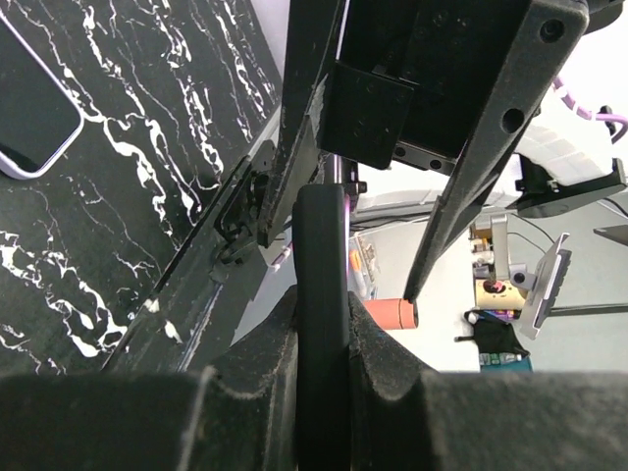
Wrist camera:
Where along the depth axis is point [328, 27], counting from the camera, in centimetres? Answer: 16.3
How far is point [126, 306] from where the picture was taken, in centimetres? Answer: 35.5
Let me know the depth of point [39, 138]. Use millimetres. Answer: 290
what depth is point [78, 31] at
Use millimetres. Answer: 343
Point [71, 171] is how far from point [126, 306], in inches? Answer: 4.5
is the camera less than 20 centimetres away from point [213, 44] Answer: no
